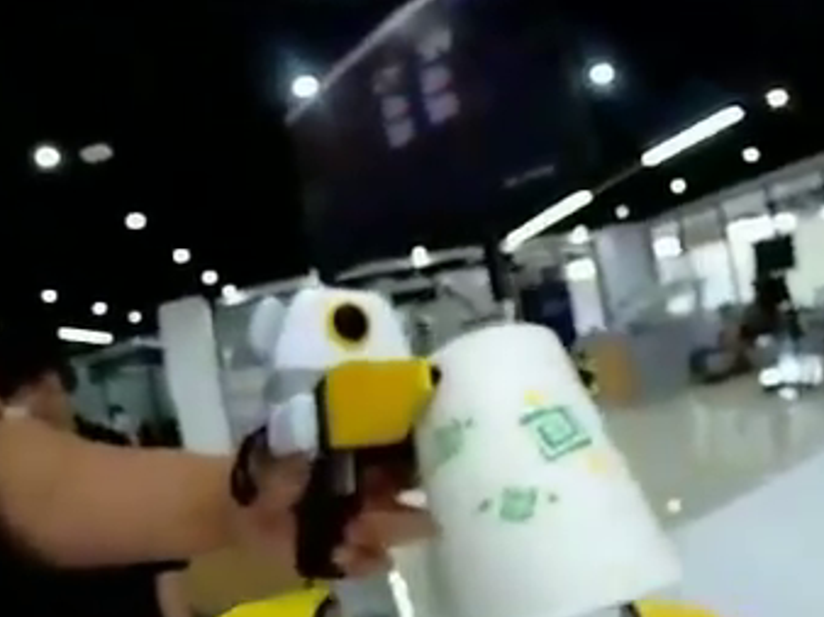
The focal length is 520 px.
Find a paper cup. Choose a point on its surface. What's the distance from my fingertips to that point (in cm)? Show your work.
Where the fingertips would meet: pixel (515, 585), depth ≈ 12.8 cm
Paper cup: pixel (552, 535), depth ≈ 10.8 cm
Forward = object depth − fingertip depth = 10.8 − 12.8 = -2.0 cm
Right of the fingertips ≈ 0.6 cm
Down from the fingertips ≈ -2.0 cm
Total distance = √(forward² + right² + down²) = √((-2.0)² + 0.6² + (-2.0)²) = 2.9 cm
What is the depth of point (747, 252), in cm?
512.3
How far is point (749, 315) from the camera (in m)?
5.106
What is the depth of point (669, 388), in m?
5.303
